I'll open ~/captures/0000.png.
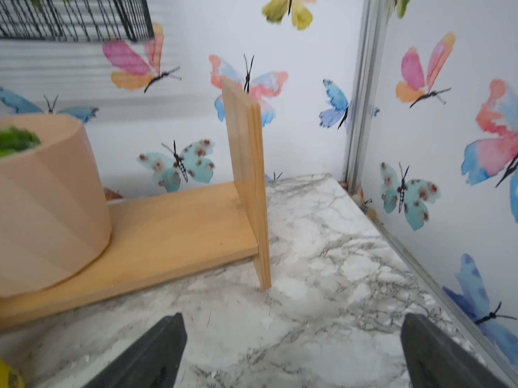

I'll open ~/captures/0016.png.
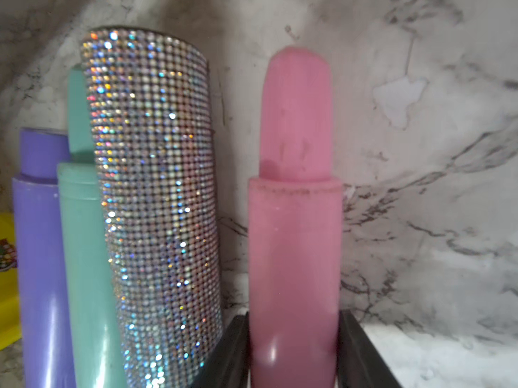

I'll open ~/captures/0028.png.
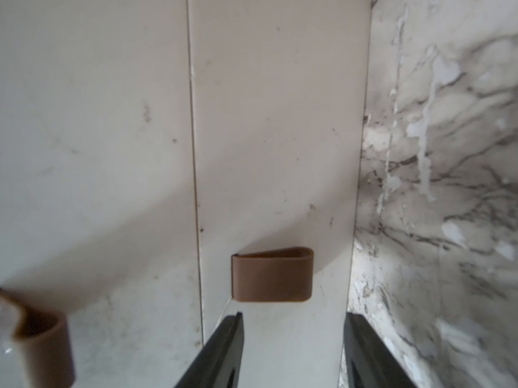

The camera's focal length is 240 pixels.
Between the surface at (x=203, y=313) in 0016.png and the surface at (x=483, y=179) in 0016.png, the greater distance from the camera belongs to the surface at (x=203, y=313) in 0016.png.
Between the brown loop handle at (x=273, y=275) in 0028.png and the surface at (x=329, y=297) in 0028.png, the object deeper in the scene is the surface at (x=329, y=297) in 0028.png.
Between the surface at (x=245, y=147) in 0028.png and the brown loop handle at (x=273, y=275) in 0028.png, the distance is 5 cm.
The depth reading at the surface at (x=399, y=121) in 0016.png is 8 cm.
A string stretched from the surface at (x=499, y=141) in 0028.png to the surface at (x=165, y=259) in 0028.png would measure 11 cm.
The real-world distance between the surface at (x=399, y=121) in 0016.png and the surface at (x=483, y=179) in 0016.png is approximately 3 cm.
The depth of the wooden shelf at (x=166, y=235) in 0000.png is 30 cm.
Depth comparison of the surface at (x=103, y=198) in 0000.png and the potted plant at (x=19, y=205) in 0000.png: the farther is the surface at (x=103, y=198) in 0000.png.
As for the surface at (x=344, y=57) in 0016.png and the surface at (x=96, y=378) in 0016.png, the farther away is the surface at (x=96, y=378) in 0016.png.
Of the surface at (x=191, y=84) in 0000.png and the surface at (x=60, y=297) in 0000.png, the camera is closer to the surface at (x=60, y=297) in 0000.png.
